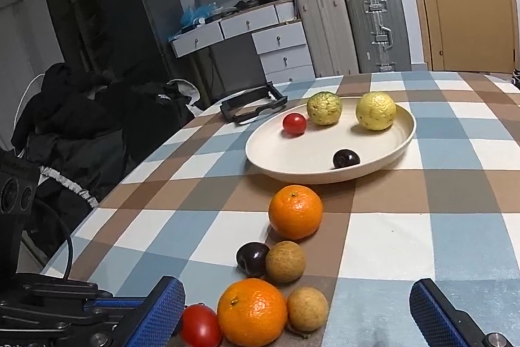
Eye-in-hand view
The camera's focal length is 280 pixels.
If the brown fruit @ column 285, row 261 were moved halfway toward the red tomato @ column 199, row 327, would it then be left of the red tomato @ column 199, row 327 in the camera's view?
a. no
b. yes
a
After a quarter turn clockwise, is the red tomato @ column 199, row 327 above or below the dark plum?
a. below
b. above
b
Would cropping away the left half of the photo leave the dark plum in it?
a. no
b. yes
b
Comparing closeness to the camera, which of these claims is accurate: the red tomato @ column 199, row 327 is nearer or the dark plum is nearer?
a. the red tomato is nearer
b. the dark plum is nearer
a
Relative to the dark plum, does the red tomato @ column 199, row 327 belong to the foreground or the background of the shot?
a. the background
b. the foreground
b
